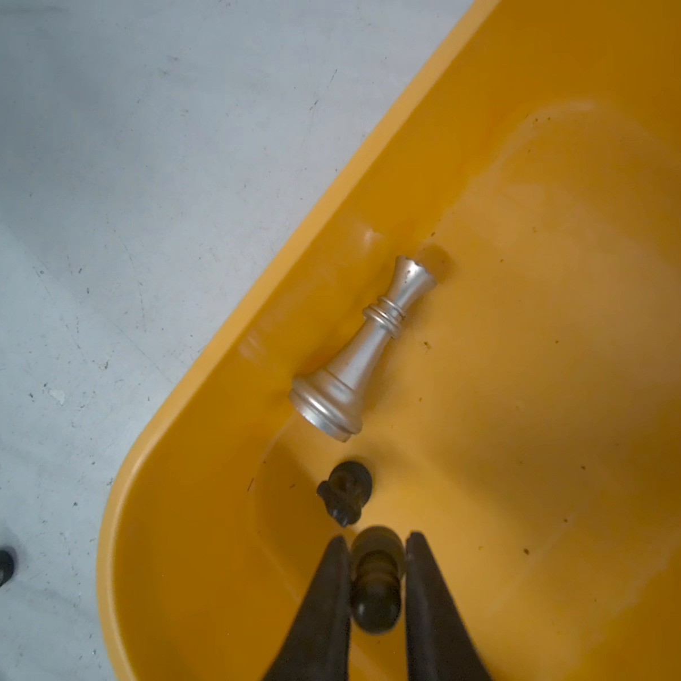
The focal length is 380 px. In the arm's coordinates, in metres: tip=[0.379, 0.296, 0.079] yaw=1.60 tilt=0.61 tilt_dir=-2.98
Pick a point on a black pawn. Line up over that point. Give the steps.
Black pawn: pixel (375, 589)
Spot straight below the gripper: (376, 557)
Gap right in the picture ≈ 0.001 m
Gap up in the picture ≈ -0.001 m
Picture right, in the arm's axes = (cos(yaw), sin(yaw)) = (cos(1.60), sin(1.60)) = (-0.029, 1.000)
Picture up, in the arm's axes = (-sin(yaw), cos(yaw)) = (-1.000, -0.029)
Move = gap right × picture right + gap up × picture up = 0.001 × (-0.029, 1.000) + (-0.001) × (-1.000, -0.029) = (0.001, 0.001) m
Goal = tip + move = (0.379, 0.296) + (0.001, 0.001) = (0.380, 0.297) m
Distance to move = √(0.001² + 0.001²) = 0.001 m
Already lined up (within 0.02 m)? 0.001 < 0.02, so yes
